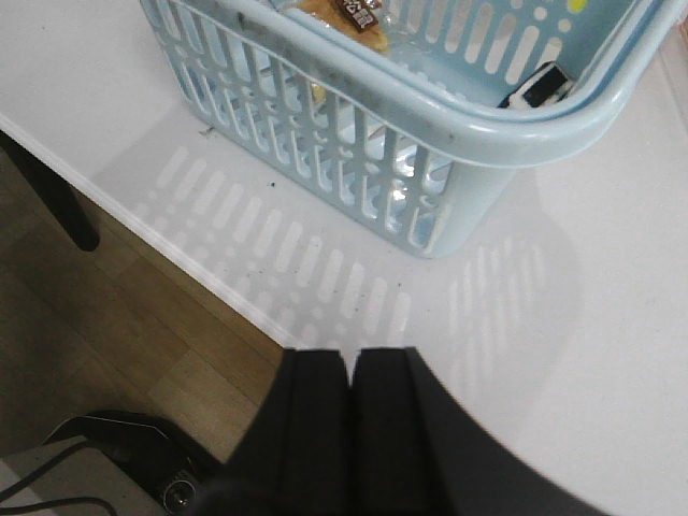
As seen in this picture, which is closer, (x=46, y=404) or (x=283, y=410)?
(x=283, y=410)

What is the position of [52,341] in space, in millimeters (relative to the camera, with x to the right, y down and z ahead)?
(-632, 210, 1170)

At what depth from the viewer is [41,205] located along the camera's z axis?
1312mm

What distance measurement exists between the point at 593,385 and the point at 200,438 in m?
0.92

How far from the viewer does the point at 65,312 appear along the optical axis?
1202 mm

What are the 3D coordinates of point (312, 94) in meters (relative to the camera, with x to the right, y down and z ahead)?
(-0.015, -0.079, 0.275)

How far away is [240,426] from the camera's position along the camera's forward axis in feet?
3.61

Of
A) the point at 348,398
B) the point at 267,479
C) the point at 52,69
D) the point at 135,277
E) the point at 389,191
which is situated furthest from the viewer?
the point at 135,277

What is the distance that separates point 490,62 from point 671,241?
19.8 cm

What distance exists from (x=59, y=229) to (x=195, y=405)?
0.56 m

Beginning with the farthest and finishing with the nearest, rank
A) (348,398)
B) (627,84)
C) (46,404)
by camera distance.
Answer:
1. (46,404)
2. (627,84)
3. (348,398)

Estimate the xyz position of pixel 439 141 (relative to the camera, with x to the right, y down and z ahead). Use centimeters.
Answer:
(4.0, -4.3, 21.6)

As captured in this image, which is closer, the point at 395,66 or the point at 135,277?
the point at 395,66

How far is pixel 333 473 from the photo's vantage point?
7.4 centimetres

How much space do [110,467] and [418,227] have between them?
30.48 inches

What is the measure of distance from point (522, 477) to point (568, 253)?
35.6 cm

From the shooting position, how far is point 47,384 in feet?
3.70

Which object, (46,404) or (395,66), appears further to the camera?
(46,404)

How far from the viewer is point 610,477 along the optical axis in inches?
12.90

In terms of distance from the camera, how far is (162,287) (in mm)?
1227

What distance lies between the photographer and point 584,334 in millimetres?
369

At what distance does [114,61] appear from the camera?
0.47 m

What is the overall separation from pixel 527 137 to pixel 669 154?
311mm
